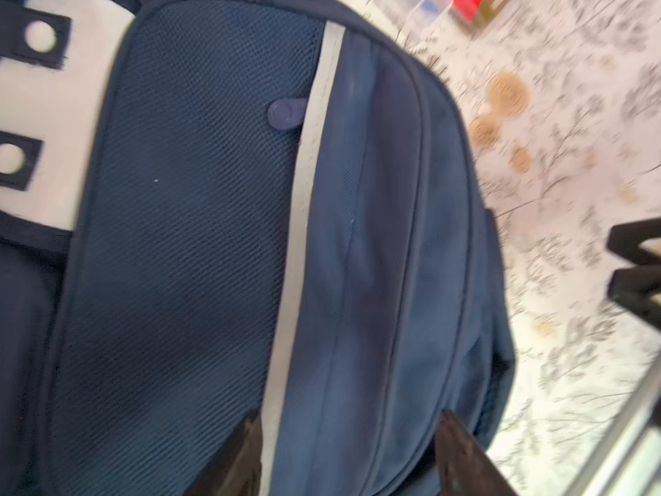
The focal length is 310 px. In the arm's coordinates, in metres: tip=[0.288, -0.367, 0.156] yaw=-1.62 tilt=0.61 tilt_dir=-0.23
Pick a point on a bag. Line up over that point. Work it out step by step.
Bag: pixel (206, 240)
Spot straight below the gripper: (334, 375)
Error right in the picture ≈ -0.064 m
Error up in the picture ≈ 0.062 m
Picture right, in the arm's axes = (cos(yaw), sin(yaw)) = (cos(-1.62), sin(-1.62)) = (-0.049, -0.999)
Picture up, in the arm's axes = (-sin(yaw), cos(yaw)) = (0.999, -0.049)
Move = error right * picture right + error up * picture up = -0.064 * (-0.049, -0.999) + 0.062 * (0.999, -0.049) = (0.065, 0.061) m
New position = tip + move = (0.288, -0.367) + (0.065, 0.061) = (0.353, -0.306) m
Distance to move = sqrt(0.065^2 + 0.061^2) = 0.089 m
Lined up to begin with (within 0.02 m)? 0.089 >= 0.02, so no
